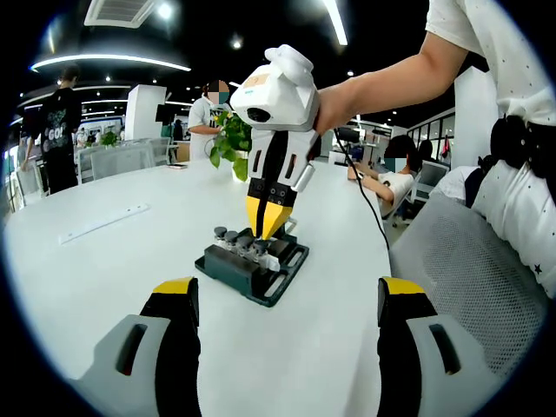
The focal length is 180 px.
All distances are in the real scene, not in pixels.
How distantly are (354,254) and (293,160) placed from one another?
24.8 centimetres

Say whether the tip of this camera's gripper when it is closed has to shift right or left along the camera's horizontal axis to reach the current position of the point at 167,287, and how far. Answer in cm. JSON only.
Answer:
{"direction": "left", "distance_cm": 7.0}

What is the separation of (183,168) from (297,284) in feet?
3.262

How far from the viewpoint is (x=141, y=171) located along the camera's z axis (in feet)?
2.720

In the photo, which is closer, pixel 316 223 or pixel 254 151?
pixel 254 151

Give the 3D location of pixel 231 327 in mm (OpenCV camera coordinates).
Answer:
(-60, 143, 168)

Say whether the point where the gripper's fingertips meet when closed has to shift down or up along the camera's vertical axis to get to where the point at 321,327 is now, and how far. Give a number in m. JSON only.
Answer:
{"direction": "down", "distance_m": 0.092}

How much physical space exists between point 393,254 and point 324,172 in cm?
99.7

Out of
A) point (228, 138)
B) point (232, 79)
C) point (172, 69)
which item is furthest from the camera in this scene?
point (232, 79)

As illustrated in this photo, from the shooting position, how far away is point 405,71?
154 millimetres

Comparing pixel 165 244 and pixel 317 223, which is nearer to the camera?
pixel 165 244

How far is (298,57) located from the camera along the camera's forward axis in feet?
0.402

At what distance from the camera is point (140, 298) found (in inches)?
6.50

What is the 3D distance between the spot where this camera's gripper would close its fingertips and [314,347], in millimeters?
111

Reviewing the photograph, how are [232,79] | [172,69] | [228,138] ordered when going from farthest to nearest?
1. [232,79]
2. [172,69]
3. [228,138]

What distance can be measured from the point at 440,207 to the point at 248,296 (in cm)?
35.5

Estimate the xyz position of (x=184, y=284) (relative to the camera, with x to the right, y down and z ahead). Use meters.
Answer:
(-0.059, 0.049, 0.090)

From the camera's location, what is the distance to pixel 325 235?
409 millimetres

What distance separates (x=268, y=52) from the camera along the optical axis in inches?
5.21

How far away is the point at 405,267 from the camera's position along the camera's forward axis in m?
0.272

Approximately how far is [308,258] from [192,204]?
1.211 feet

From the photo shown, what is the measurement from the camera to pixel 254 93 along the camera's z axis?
13.8 centimetres

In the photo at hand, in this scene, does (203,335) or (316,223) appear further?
(316,223)

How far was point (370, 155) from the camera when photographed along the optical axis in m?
4.858

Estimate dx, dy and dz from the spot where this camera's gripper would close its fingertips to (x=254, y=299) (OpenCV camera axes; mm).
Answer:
(-42, 66, 95)

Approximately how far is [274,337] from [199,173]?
0.881 meters

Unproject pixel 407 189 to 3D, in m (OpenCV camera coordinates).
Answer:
(0.736, -0.075, 0.915)
